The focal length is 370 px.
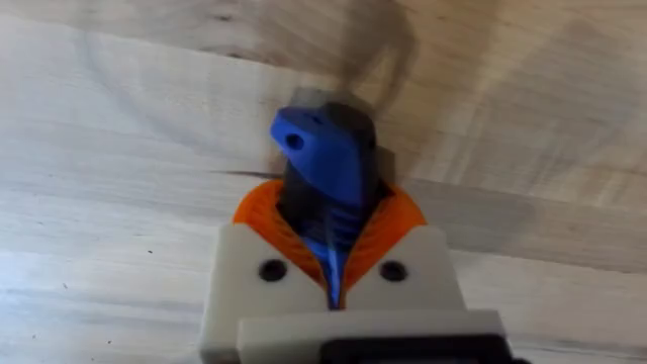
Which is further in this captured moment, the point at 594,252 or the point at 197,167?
the point at 594,252

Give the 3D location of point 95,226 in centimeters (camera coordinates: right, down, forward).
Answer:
(-14.1, 3.0, 22.4)

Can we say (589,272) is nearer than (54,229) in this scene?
No

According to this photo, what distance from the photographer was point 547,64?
0.580ft

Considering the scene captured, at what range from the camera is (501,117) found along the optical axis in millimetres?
191

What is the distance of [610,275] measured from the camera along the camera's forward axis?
0.252 m

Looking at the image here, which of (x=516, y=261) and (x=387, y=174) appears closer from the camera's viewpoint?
(x=387, y=174)

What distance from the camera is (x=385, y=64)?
0.171m

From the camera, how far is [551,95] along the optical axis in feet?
0.607

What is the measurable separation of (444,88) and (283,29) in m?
0.080

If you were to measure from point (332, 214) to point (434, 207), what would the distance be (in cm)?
7.3

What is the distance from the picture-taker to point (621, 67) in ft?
0.585

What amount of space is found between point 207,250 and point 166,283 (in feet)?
0.151

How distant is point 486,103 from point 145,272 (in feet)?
0.760

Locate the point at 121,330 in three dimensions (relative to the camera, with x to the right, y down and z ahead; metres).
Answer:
(-0.153, 0.114, 0.275)

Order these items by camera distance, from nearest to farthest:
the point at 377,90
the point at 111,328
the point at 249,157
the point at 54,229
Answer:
the point at 377,90 → the point at 249,157 → the point at 54,229 → the point at 111,328

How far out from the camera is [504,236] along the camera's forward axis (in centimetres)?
23.2

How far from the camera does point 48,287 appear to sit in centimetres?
24.7

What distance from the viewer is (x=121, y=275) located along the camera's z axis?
0.805 ft

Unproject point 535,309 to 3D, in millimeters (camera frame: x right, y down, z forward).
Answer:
(151, 97, 269)

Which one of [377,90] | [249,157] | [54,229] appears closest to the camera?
[377,90]

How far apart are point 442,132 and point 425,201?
0.043m

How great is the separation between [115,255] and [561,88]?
0.274 metres
